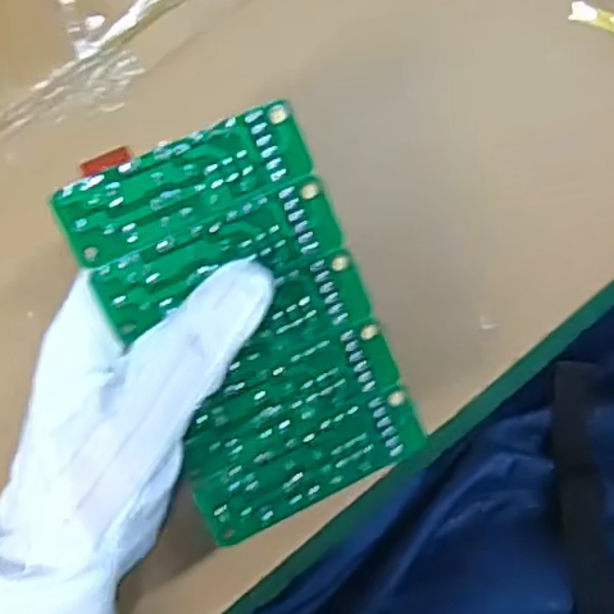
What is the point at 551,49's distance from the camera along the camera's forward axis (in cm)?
32.5

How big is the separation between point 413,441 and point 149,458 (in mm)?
94

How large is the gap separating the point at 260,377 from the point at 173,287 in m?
0.04

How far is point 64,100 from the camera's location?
31.5 cm

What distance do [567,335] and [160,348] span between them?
0.18 meters

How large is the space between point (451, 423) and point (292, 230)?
4.67 inches

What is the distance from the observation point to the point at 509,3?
0.32 metres

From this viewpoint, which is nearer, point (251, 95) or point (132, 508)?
point (132, 508)

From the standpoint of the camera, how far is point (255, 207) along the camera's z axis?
0.828 feet

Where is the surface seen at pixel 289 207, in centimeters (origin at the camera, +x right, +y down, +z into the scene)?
(-0.6, -3.2, 25.5)

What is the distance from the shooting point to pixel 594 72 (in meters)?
0.33

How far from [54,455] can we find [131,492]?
0.085ft

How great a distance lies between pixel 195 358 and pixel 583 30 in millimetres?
218

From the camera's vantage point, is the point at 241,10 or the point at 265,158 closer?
the point at 265,158

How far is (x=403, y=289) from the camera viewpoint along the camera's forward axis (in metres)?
0.33

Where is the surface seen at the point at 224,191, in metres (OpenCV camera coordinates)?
(-0.026, -0.036, 0.249)

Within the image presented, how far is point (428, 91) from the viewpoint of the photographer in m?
0.33

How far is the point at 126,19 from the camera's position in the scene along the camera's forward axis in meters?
0.31

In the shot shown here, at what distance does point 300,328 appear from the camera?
0.866 feet

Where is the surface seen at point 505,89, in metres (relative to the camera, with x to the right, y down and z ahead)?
(0.085, -0.093, 0.329)

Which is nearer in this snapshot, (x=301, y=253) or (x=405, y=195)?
(x=301, y=253)
